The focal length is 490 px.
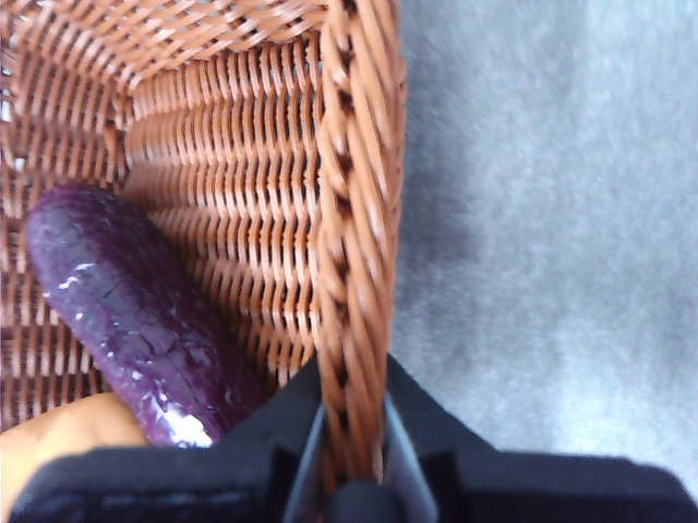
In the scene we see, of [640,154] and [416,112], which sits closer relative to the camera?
[640,154]

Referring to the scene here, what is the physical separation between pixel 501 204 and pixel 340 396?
0.097 meters

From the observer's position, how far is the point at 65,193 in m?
0.176

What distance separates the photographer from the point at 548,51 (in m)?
0.159

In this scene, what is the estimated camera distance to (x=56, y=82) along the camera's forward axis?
0.661ft

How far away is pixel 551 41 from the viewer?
0.518ft

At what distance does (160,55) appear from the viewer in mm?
197

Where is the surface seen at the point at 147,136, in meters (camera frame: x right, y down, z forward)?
(-0.091, -0.054, 0.215)

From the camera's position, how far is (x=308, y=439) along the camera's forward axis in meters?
0.081

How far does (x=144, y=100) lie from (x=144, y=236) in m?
0.076

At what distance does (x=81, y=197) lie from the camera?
17.6cm

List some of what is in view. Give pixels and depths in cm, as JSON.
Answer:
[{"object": "eggplant", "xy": [132, 316], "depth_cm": 15.6}]

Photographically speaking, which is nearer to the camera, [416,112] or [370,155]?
[370,155]

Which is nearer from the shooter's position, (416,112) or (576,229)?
(576,229)

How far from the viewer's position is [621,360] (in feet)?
0.488

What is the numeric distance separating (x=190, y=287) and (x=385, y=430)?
102 mm

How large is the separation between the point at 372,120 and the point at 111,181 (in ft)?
0.566

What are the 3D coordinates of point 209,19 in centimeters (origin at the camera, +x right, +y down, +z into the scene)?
(-5.3, -8.7, 17.8)
